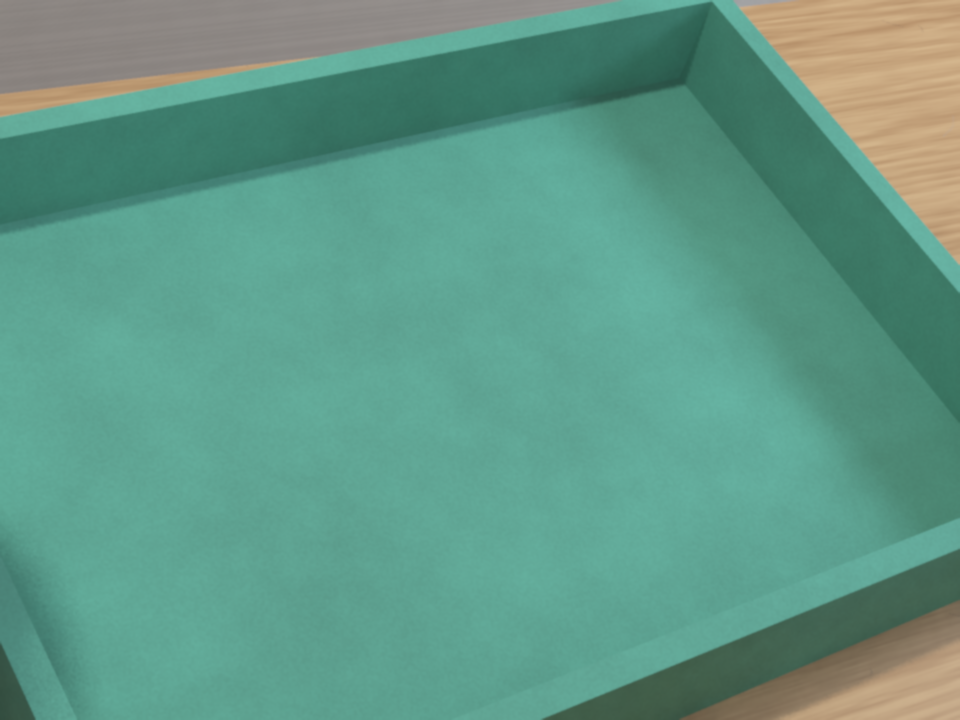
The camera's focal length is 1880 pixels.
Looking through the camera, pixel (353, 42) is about 725 millimeters away.
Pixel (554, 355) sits 462 millimeters from the camera.
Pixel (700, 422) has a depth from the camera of 459 millimeters.
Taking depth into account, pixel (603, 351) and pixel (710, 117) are 103 millimeters apart.
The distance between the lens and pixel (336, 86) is 469 millimeters.
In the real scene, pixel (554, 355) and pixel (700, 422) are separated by 39 millimeters, point to point.
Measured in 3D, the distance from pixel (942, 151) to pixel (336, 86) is 194 millimeters.
